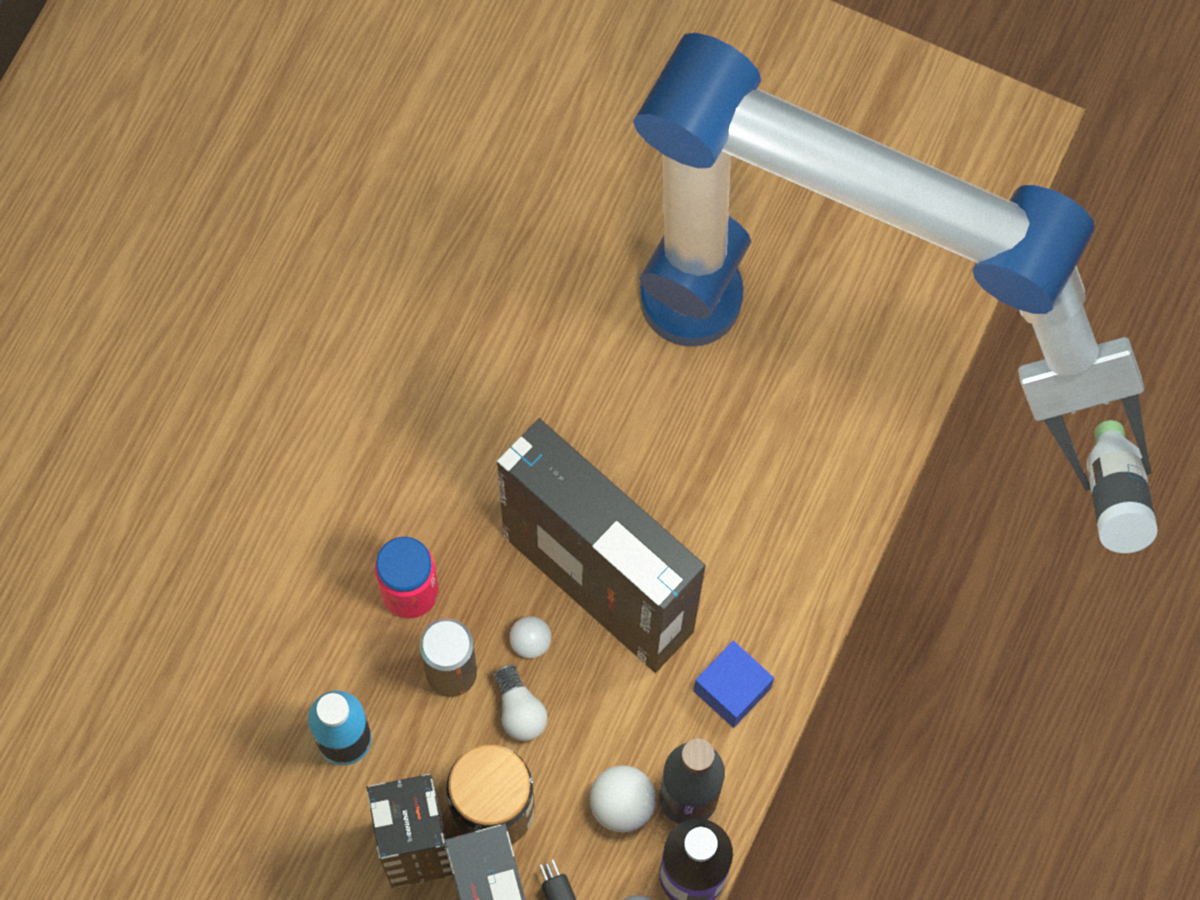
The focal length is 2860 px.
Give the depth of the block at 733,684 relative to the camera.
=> 2.9 meters.
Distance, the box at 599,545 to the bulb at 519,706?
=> 0.3 meters.
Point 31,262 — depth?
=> 3.1 meters.
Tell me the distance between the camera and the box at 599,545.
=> 2.7 meters.
